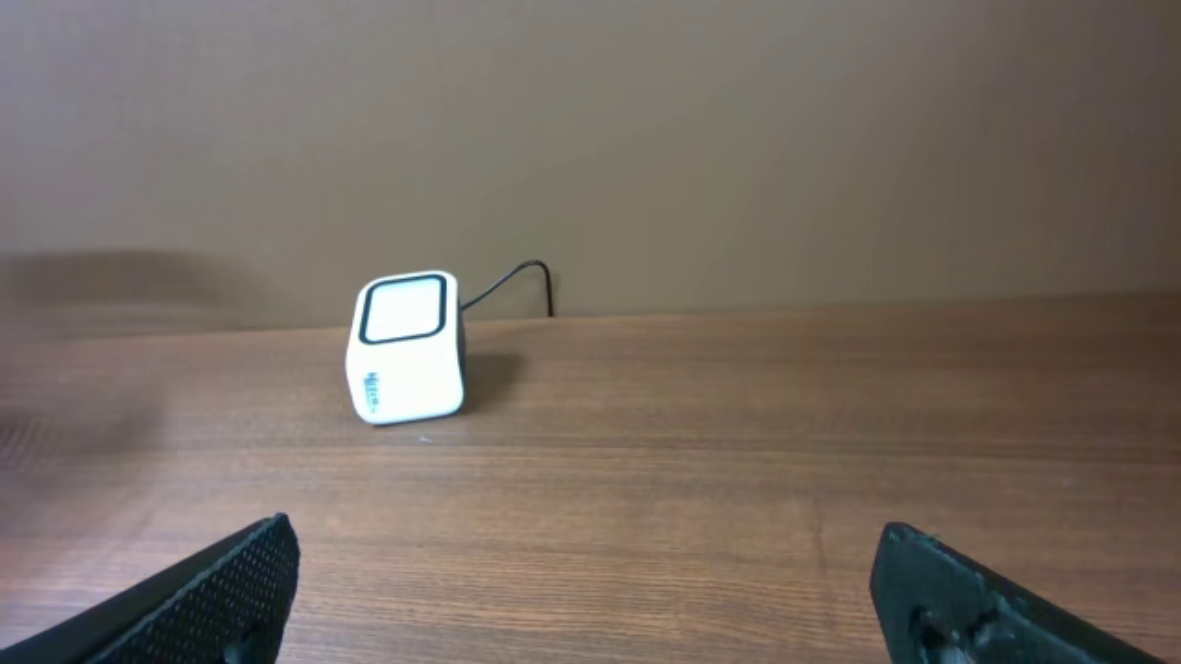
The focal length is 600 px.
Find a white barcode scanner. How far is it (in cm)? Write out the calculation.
Position in the image: (403, 358)
Endpoints: (347, 353), (463, 342)
Apparent size = sqrt((463 - 347)**2 + (353 - 342)**2) = 117 px
Actual size ~ 9.3 cm
Distance = focal length * actual size / apparent size = 600 * 9.3 / 117 = 47.7 cm
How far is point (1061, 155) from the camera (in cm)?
51.3
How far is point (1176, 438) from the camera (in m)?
0.377
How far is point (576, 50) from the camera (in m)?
0.528
